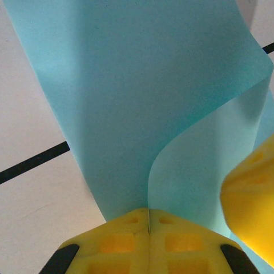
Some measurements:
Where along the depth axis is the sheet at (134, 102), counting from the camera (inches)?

Maybe 3.8 inches.

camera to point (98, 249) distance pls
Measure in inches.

2.6 inches from the camera.

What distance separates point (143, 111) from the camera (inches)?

3.8 inches.

